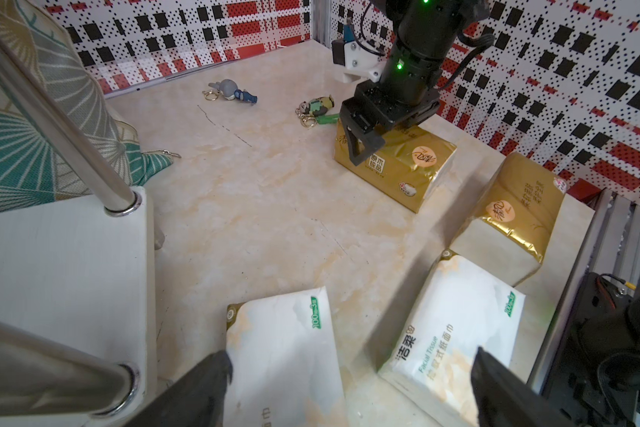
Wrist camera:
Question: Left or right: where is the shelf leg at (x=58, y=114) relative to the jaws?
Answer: Left

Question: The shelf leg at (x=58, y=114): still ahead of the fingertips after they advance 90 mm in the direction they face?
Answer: Yep

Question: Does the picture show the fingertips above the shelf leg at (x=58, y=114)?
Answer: Nope

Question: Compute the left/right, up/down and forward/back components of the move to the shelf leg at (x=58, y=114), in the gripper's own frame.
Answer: Left 196 mm, up 70 mm, forward 123 mm

